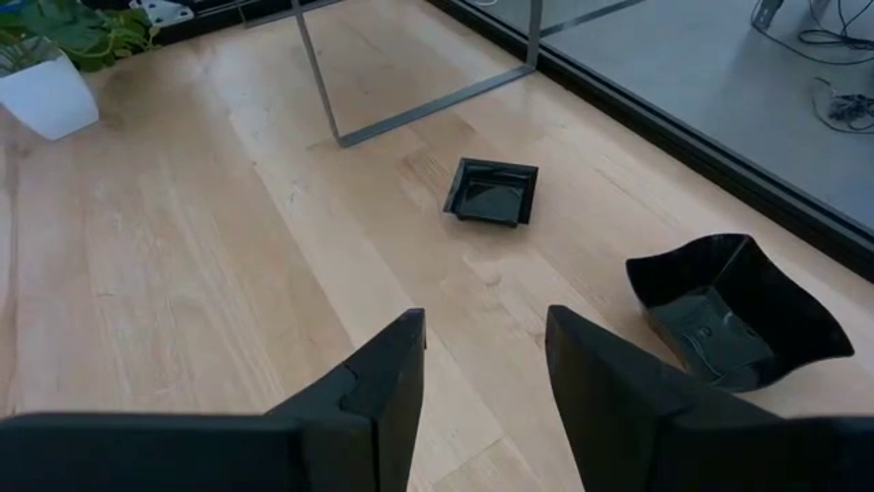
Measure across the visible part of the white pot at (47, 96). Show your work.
Physical span ≈ 6.6 cm
Opposite edges: (32, 67), (63, 135)
Span in pixels = √((63 - 32)² + (135 - 67)²) = 75 px
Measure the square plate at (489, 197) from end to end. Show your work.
Physical span ≈ 6.2 cm
Opposite edges: (451, 186), (532, 197)
Span in pixels = √((532 - 451)² + (197 - 186)²) = 82 px
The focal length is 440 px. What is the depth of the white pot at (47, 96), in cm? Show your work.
Distance from the camera = focal length · physical span / span in pixels = 440 · 6.6 / 75 = 38.7 cm
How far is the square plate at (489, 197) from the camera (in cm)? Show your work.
Distance from the camera = focal length · physical span / span in pixels = 440 · 6.2 / 82 = 33.3 cm
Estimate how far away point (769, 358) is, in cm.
25.4
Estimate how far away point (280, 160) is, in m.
0.396
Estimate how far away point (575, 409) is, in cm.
8.7
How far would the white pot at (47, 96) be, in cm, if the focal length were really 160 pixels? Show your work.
Distance from the camera = focal length · physical span / span in pixels = 160 · 6.6 / 75 = 14.1 cm
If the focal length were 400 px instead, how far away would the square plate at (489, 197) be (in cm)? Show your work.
Distance from the camera = focal length · physical span / span in pixels = 400 · 6.2 / 82 = 30.2 cm
